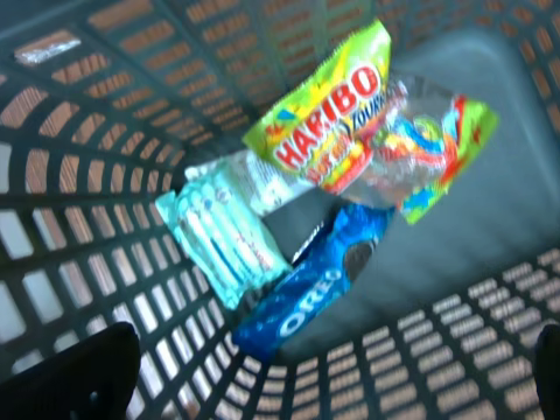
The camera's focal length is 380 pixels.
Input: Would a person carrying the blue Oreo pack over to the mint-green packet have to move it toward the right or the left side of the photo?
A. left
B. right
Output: A
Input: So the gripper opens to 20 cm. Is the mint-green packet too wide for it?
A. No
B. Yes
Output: A
